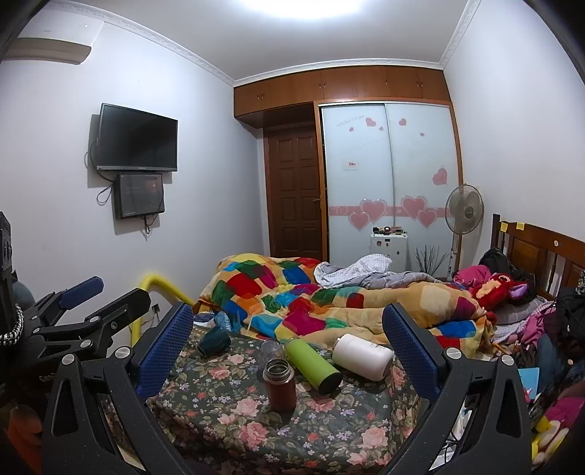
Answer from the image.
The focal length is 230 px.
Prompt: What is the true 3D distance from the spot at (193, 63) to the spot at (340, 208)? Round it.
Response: The actual distance between the spot at (193, 63) and the spot at (340, 208) is close to 222 centimeters.

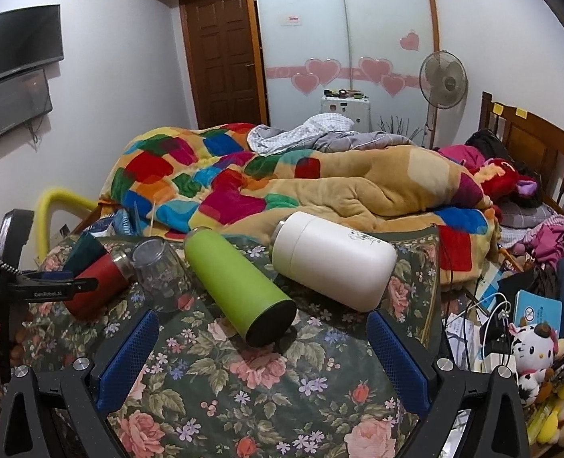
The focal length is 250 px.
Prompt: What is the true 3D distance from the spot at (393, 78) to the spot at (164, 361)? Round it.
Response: The actual distance between the spot at (393, 78) and the spot at (164, 361) is close to 226 centimeters.

